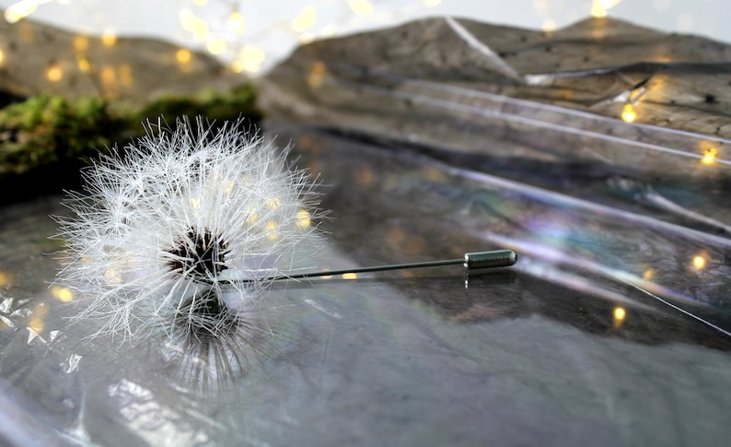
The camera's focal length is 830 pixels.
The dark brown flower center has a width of 0.01m.
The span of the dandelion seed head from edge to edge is 0.05m.
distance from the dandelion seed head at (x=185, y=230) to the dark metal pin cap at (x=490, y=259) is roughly 0.06m
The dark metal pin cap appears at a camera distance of 0.16m.
